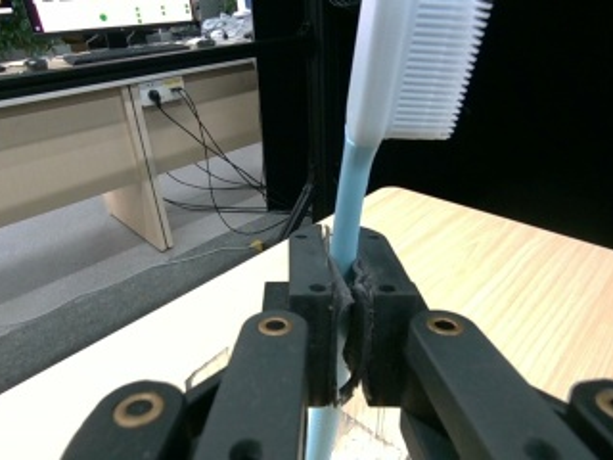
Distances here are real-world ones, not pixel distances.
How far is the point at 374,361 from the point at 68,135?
1.371 metres

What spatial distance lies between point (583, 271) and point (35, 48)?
338.2 cm

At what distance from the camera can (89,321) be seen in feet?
4.270

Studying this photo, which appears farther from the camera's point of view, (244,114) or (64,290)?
(244,114)

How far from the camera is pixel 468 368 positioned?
0.200 ft

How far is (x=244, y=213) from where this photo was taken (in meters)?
1.815

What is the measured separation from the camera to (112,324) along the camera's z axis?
4.223 feet

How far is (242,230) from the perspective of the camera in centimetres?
169.4

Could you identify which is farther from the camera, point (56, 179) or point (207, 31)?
point (207, 31)

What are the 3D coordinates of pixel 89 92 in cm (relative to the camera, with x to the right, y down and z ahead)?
(-64.4, -40.6, 121.6)

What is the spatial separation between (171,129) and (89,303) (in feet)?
2.137

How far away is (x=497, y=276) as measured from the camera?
42.0 centimetres

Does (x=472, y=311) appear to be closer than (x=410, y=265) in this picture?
Yes

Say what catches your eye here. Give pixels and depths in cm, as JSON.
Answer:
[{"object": "upright toothbrush", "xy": [355, 206], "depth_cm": 8.6}]

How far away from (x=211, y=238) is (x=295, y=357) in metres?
1.641

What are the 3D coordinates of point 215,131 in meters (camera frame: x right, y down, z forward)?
(-0.343, -0.371, 1.561)

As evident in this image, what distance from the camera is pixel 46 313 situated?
4.389 feet

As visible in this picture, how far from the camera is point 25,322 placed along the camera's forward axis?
51.43 inches
